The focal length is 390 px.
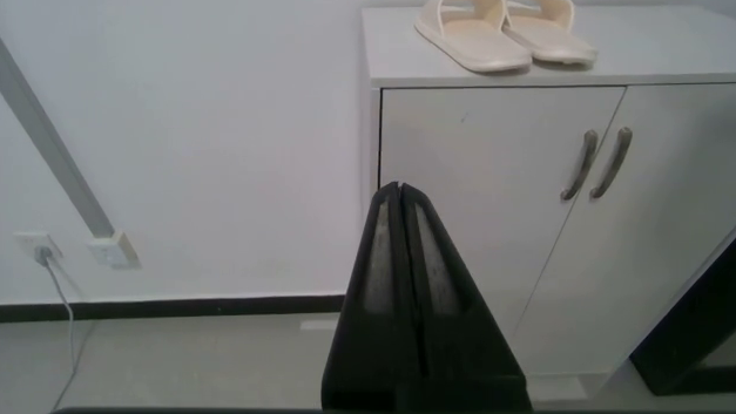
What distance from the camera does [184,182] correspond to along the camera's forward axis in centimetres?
63.0

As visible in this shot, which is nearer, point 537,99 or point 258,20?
point 537,99

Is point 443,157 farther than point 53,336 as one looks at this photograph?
No

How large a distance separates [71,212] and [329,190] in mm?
446

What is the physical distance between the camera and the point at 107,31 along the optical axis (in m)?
0.49

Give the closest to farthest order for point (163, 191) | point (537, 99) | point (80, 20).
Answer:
1. point (537, 99)
2. point (80, 20)
3. point (163, 191)

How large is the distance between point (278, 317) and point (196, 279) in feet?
0.63

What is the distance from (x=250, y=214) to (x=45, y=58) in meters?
0.35

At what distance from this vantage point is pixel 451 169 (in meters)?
0.37

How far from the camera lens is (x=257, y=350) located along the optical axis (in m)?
0.79

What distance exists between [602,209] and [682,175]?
84mm

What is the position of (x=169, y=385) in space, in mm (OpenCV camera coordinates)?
(-390, 351, 738)

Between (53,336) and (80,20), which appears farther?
(53,336)

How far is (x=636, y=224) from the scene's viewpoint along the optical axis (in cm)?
43.2

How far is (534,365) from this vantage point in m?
0.64

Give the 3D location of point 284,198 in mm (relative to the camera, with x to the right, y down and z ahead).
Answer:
(-144, -14, 660)

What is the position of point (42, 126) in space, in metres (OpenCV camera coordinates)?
(-0.471, -0.117, 0.548)

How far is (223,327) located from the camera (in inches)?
32.22

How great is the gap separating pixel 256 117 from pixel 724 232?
0.63 metres

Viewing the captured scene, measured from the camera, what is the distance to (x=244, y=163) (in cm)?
61.6

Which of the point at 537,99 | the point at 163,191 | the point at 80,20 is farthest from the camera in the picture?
the point at 163,191

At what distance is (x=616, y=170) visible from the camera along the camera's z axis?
36.8 cm

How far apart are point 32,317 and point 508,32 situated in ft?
3.41
